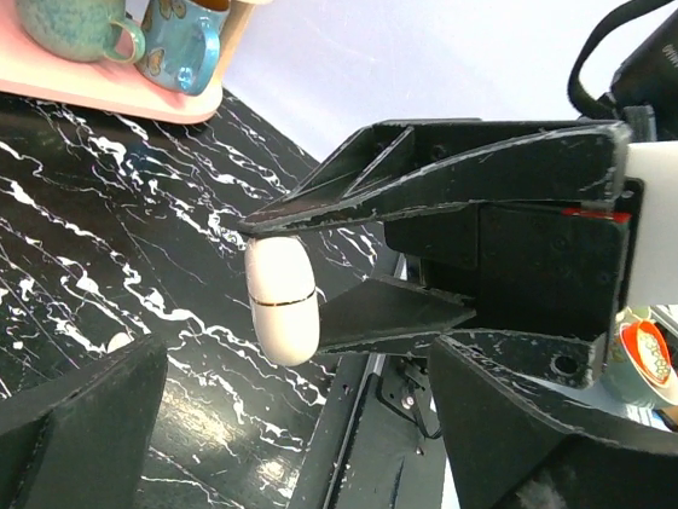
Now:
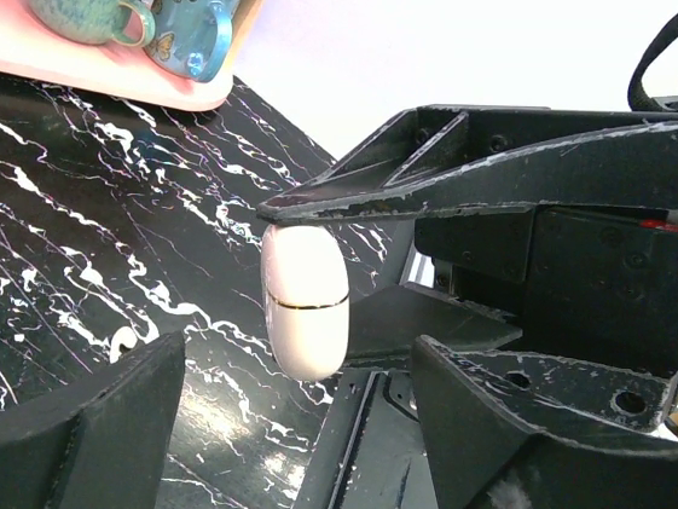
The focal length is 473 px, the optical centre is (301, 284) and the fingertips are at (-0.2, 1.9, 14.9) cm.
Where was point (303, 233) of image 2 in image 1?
[278, 243]
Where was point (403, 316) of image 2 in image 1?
[374, 305]
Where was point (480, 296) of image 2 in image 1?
[442, 284]
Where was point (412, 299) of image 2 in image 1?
[385, 290]
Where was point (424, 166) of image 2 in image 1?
[377, 176]
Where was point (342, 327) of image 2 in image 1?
[314, 318]
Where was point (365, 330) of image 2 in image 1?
[341, 320]
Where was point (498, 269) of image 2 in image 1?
[455, 258]
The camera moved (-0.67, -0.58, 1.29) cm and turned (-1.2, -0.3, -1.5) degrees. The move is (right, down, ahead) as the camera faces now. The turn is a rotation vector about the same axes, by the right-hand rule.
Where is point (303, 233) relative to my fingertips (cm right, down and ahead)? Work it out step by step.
In image 1: (278, 243)
Lens distortion: small
With the camera's turn undone = (278, 243) rotated by (1.2, 0.3, 1.5) degrees = (282, 232)
Parallax in x = 282 - 303 = -21 px
Pixels from centre = 282 - 301 = -19 px
Depth = (focal length · move right - pixels from centre · move ahead) / parallax = (473 · (-0.67) - (-19) · 1.29) / (-21) = (-316.91 - (-24.51)) / (-21) = -292.4 / (-21) = 13.9 cm
Right of the camera = (x - centre x) · depth / focal length = (303 - 301) · 13.9 / 473 = 0.1 cm
Down from the camera = (y - centre y) · depth / focal length = (233 - 284) · 13.9 / 473 = -1.5 cm
From the fingertips = (right, down, depth) - fingertips = (0.1, -1.5, 13.9) - (-0.2, 1.9, 14.9) = (0.3, -3.4, -1.0) cm
Between the fingers? no
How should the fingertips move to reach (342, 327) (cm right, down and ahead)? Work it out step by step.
In image 1: (314, 318)
Lens distortion: small
With the camera's turn undone = (314, 318) rotated by (1.2, 0.3, 1.5) degrees = (316, 308)
Parallax in x = 316 - 342 = -26 px
Pixels from centre = 316 - 301 = 15 px
Depth = (focal length · move right - pixels from centre · move ahead) / parallax = (473 · (-0.67) - 15 · 1.29) / (-26) = (-316.91 - 19.35) / (-26) = -336.26 / (-26) = 12.9 cm
Right of the camera = (x - centre x) · depth / focal length = (342 - 301) · 12.9 / 473 = 1.1 cm
Down from the camera = (y - centre y) · depth / focal length = (327 - 284) · 12.9 / 473 = 1.2 cm
From the fingertips = (right, down, depth) - fingertips = (1.1, 1.2, 12.9) - (-0.2, 1.9, 14.9) = (1.3, -0.7, -2.0) cm
Between the fingers? no
